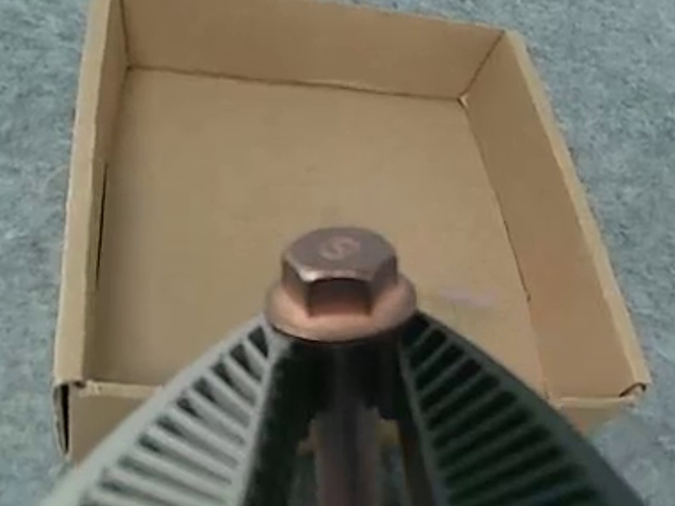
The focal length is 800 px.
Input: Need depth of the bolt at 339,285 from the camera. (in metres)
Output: Around 0.10 m
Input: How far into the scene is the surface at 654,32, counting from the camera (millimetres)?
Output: Around 406 mm
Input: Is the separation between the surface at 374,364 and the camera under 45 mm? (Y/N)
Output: N
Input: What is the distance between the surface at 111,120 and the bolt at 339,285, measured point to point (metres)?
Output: Around 0.19 m
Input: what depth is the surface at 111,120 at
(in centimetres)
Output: Around 27 cm
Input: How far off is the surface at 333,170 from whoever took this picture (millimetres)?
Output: Around 300 mm
